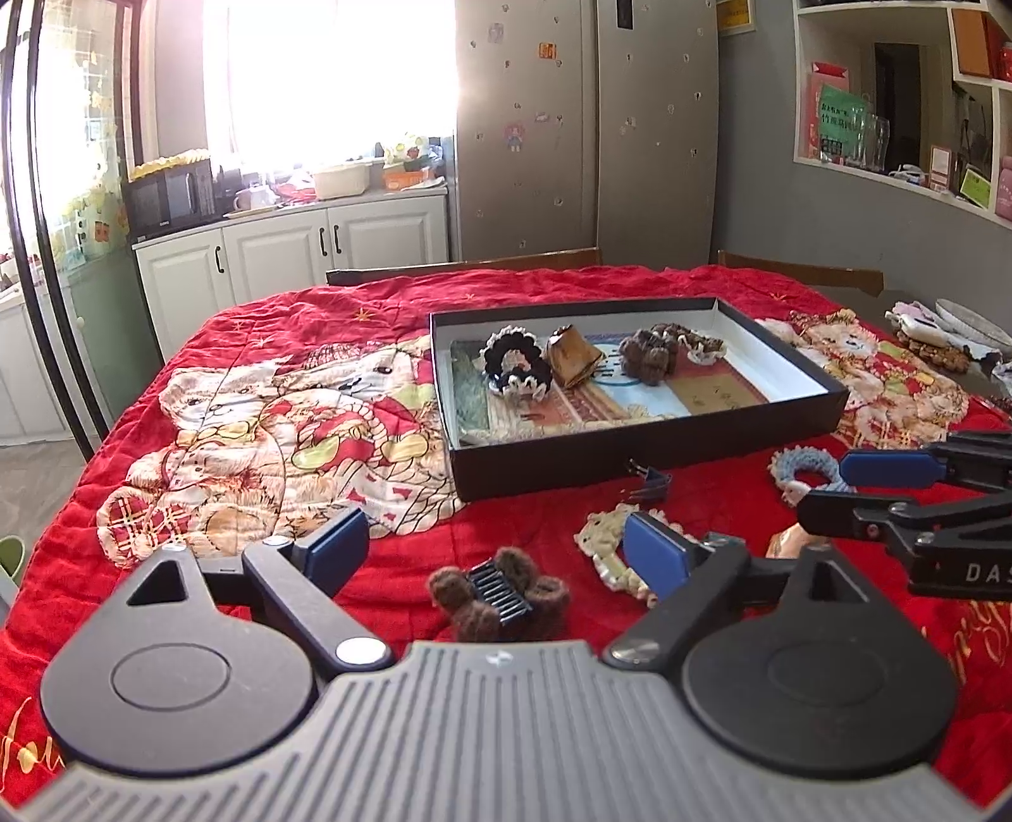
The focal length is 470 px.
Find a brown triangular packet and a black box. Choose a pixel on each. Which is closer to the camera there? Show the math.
Brown triangular packet: at (573, 364), depth ≈ 38.1 cm
Black box: at (633, 443), depth ≈ 27.8 cm
Comparison: 27.8 < 38.1
Closer: black box
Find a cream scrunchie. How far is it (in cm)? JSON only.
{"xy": [608, 544], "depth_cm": 23.0}
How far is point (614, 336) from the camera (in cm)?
46.2
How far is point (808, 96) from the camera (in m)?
0.95
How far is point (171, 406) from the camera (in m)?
0.36
